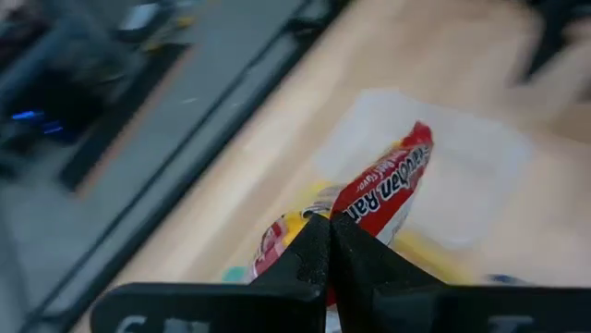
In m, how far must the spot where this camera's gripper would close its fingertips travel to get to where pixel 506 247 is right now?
0.298

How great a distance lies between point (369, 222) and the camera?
11.8 cm

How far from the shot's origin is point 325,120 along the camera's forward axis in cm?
48.3

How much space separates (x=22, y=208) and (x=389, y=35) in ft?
9.681

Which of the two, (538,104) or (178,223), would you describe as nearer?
(538,104)

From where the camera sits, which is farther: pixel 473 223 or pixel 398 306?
pixel 473 223

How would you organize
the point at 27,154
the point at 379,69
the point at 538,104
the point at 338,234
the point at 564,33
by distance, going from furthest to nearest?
the point at 27,154 → the point at 379,69 → the point at 538,104 → the point at 564,33 → the point at 338,234

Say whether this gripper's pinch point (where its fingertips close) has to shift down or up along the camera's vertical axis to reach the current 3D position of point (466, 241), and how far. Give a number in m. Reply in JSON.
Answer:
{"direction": "down", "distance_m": 0.060}

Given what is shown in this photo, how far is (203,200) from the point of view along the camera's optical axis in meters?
0.498

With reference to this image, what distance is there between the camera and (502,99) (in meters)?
0.390

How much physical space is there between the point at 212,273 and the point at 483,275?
0.338 meters

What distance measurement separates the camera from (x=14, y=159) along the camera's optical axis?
2.564 meters

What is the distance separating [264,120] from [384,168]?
1.386 ft

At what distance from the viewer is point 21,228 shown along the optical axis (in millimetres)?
2169

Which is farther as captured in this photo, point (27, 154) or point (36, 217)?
point (27, 154)

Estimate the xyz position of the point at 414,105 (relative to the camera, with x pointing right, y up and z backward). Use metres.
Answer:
(0.169, 0.093, -0.435)

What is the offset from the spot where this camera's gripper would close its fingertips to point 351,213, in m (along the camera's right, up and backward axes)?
(0.010, 0.002, -0.006)

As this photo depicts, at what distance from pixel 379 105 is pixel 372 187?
0.361 metres

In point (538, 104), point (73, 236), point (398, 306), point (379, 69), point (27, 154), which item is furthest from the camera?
point (27, 154)

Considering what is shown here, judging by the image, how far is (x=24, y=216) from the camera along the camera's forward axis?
2.227 m

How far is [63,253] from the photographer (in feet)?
6.128

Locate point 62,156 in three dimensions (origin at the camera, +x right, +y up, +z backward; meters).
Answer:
(-1.962, 0.108, -2.460)

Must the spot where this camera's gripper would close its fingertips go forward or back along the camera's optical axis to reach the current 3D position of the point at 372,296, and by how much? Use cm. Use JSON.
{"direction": "back", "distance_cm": 5.1}

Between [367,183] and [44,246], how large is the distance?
8.432 feet

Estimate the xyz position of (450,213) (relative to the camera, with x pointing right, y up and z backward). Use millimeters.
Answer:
(178, -51, -348)

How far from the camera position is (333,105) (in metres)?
0.491

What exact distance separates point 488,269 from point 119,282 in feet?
1.713
